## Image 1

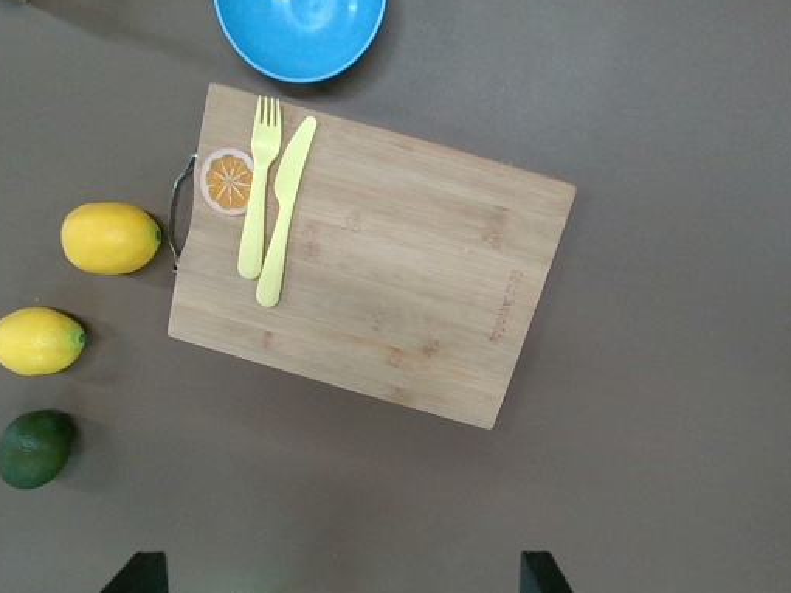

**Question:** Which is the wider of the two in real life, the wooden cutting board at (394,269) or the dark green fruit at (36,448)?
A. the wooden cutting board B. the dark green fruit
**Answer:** A. the wooden cutting board

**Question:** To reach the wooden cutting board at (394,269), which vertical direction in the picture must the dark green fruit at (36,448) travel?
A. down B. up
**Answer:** B. up

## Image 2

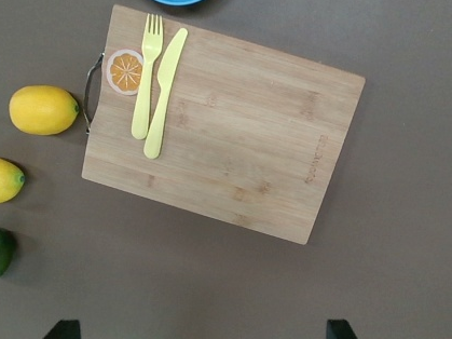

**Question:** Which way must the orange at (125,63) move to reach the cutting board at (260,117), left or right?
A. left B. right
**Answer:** B. right

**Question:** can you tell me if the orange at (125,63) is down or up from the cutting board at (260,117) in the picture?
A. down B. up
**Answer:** B. up

